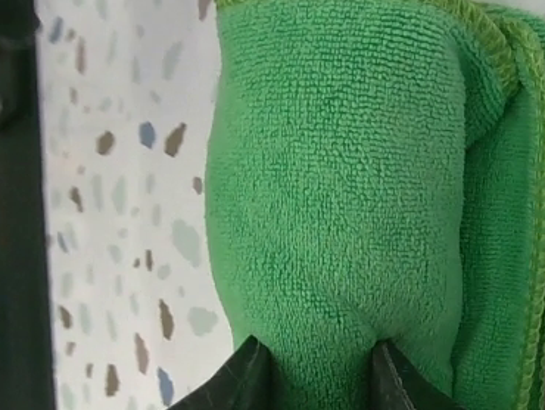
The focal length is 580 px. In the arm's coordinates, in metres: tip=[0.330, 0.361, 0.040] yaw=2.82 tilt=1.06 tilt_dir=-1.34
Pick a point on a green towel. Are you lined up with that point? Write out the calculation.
Green towel: at (386, 171)
Going straight down, the gripper lands at: (402, 336)
Gap right in the picture ≈ 0.030 m (as if seen from straight overhead; perspective puts the point's pixel left of the landing spot)
Gap up in the picture ≈ 0.042 m
Picture right, in the arm's axes = (cos(yaw), sin(yaw)) = (cos(2.82), sin(2.82)) = (-0.949, 0.316)
Picture up, in the arm's axes = (-sin(yaw), cos(yaw)) = (-0.316, -0.949)
Move = gap right * picture right + gap up * picture up = 0.030 * (-0.949, 0.316) + 0.042 * (-0.316, -0.949) = (-0.042, -0.030) m
New position = tip + move = (0.330, 0.361) + (-0.042, -0.030) = (0.288, 0.331) m
Distance to move = sqrt((-0.042)^2 + (-0.030)^2) = 0.052 m
Lined up (within 0.02 m)? 0.052 >= 0.02, so no
